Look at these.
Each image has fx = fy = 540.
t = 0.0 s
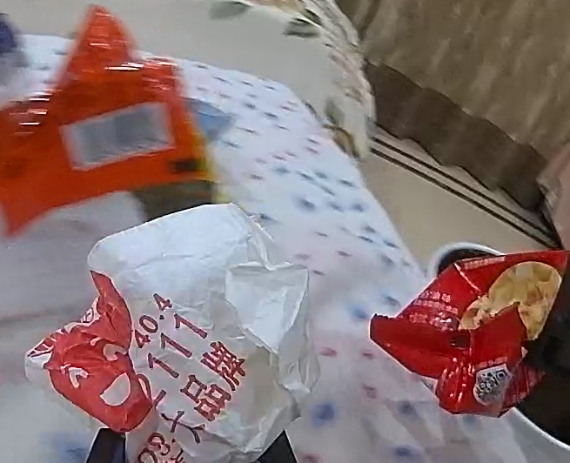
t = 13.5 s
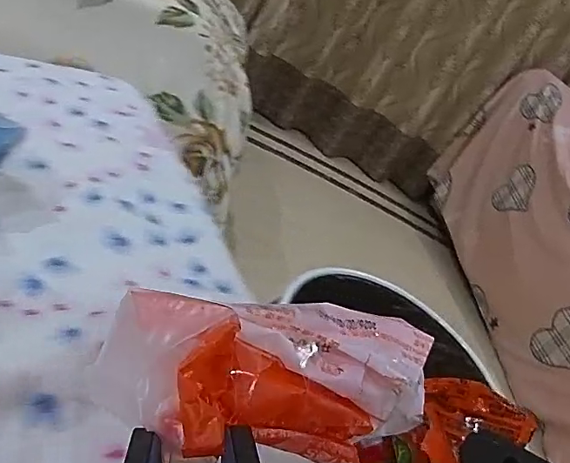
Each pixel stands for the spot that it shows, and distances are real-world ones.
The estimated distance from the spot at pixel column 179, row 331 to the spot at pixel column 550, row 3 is 229.5 cm.
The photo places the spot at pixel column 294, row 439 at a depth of 12.8 cm.
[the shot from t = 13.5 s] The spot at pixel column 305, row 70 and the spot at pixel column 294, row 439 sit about 199.4 cm from each other.
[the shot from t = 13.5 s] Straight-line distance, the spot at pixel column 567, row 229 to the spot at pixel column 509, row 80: 79.8 cm.
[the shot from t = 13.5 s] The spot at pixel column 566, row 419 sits 130.2 cm from the camera.
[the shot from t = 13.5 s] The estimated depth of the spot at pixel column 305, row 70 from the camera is 200.3 cm.
